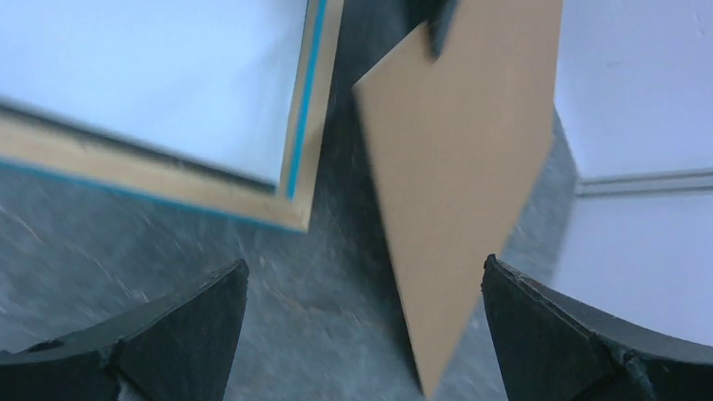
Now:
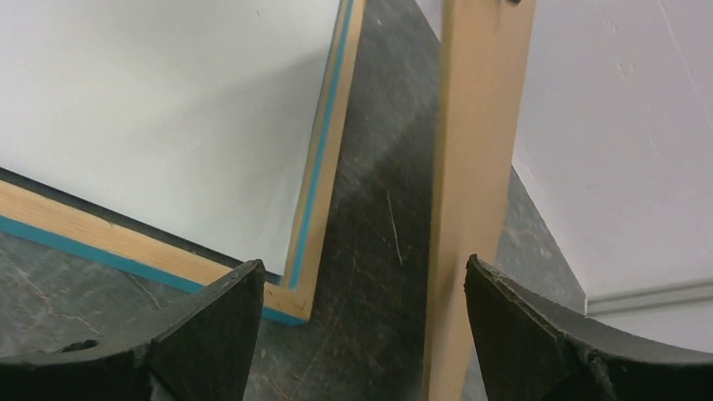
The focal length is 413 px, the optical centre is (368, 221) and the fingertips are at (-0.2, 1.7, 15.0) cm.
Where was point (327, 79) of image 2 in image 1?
out of view
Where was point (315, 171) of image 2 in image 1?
[311, 62]
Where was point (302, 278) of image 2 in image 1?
[299, 188]
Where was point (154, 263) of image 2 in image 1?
[139, 182]
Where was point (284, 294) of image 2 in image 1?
[281, 206]
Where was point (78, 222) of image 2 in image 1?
[43, 145]
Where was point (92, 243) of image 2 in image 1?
[65, 166]
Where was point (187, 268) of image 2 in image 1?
[176, 186]
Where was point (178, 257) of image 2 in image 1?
[164, 177]
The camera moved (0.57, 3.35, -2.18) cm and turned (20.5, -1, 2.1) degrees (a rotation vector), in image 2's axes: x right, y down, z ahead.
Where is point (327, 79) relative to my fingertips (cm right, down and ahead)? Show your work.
Same point in image 1: out of view, so can't triangulate
Depth ≈ 36.0 cm
Right of the camera = (x − centre x) × depth ÷ focal length = (327 − 368) × 36.0 ÷ 413 = -3.6 cm
Down from the camera = (y − centre y) × depth ÷ focal length = (79 − 221) × 36.0 ÷ 413 = -12.4 cm
From the fingertips = (right, down, depth) − fingertips = (-3.6, -12.4, 36.0) − (-0.2, 1.7, 15.0) = (-3.4, -14.1, 21.0) cm
Is that point where the fingertips would close? no
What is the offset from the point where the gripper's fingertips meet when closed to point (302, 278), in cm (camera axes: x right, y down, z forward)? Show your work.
Same point in image 1: (299, 188)
Lens distortion: small
Without the rotation = (299, 188) rotated by (-20.5, 1, -2.1) degrees = (306, 341)
Shift in y = 341 − 278 = 63 px
Pixels from centre = 341 − 221 = 120 px
Depth = (focal length × move down − pixels from centre × move ahead) ÷ shift = (413 × 3.35 − 120 × (-2.18)) ÷ 63 = (1383.55 − (-261.6)) ÷ 63 = 1645.15 ÷ 63 = 26.1 cm
Right of the camera = (x − centre x) × depth ÷ focal length = (302 − 368) × 26.1 ÷ 413 = -4.2 cm
Down from the camera = (y − centre y) × depth ÷ focal length = (278 − 221) × 26.1 ÷ 413 = 3.6 cm
From the fingertips = (right, down, depth) − fingertips = (-4.2, 3.6, 26.1) − (-0.2, 1.7, 15.0) = (-4.0, 1.9, 11.1) cm
Is that point where the fingertips would close? no
